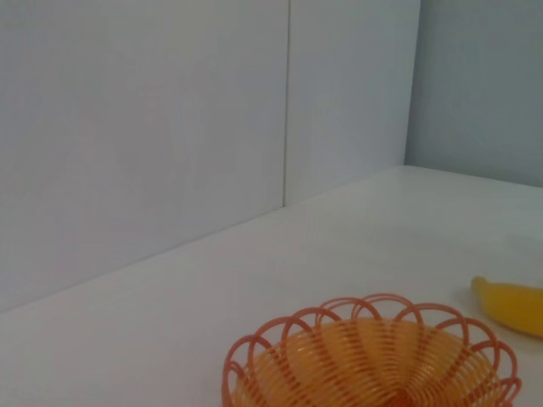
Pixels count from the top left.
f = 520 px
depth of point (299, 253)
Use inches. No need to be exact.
21 inches
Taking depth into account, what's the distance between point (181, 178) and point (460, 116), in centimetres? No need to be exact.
56 centimetres
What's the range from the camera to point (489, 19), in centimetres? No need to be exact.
83 centimetres
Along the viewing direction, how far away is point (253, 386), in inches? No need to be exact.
12 inches
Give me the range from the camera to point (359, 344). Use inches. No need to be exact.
13 inches
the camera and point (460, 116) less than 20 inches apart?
No
